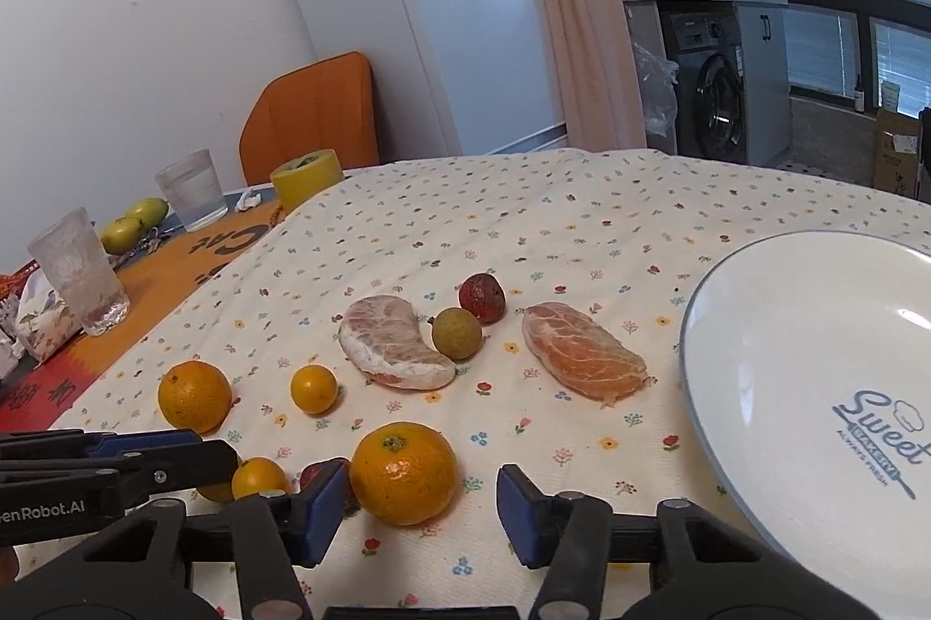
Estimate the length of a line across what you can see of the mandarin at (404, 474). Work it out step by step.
True size: about 3.9 cm
Opposite edges: (386, 424), (423, 523)
Size in pixels = sqrt((423 - 386)^2 + (523 - 424)^2) = 106 px
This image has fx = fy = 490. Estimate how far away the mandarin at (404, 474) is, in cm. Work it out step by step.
Depth = focal length * true size / size in pixels = 490 * 3.9 / 106 = 18.0 cm
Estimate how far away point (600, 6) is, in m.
0.887
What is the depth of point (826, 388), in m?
0.156
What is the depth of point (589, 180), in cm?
36.3
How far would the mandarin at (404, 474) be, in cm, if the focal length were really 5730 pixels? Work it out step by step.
Depth = focal length * true size / size in pixels = 5730 * 3.9 / 106 = 210.8 cm
